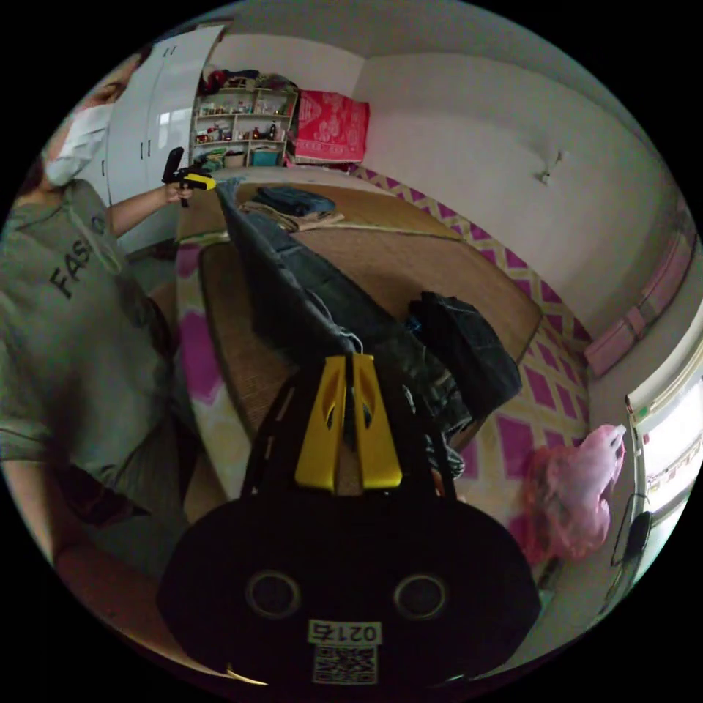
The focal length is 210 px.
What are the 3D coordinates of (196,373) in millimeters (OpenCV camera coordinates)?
(-363, 35, 404)

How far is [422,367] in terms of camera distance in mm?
539

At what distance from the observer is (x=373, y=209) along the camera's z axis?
1393mm

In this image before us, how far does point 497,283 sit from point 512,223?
2.634ft

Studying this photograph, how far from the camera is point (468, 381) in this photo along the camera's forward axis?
19.73 inches

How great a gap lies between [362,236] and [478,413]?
1.00m

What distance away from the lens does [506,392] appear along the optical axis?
0.50 m

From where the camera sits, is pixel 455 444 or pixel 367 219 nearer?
pixel 455 444

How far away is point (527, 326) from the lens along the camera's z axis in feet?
3.49

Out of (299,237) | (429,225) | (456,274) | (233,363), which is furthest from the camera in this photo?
(429,225)

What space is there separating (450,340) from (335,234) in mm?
777

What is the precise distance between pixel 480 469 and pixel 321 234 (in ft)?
3.67

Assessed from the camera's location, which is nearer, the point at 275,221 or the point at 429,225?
the point at 275,221

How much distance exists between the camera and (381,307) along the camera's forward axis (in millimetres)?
661

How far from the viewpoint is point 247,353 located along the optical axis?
46.3cm

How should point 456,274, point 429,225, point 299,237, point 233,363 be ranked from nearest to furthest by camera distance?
point 233,363 < point 299,237 < point 456,274 < point 429,225

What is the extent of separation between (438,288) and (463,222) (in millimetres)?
1558

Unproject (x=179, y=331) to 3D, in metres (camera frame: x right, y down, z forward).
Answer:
(-0.475, -0.072, 0.448)

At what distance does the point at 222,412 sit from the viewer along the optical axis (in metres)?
0.38

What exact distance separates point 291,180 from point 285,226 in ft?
4.36

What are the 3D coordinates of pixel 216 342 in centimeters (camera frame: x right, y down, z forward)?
(-34.5, -3.9, 46.0)

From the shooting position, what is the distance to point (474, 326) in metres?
0.62
